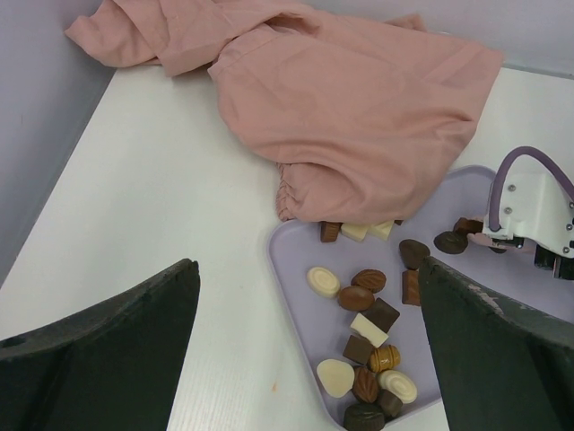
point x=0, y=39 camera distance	15.6 inches
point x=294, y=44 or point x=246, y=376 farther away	point x=294, y=44
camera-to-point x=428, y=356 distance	14.7 inches
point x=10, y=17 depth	15.9 inches
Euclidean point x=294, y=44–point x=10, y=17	11.5 inches
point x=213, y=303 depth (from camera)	15.5 inches
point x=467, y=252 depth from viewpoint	16.8 inches
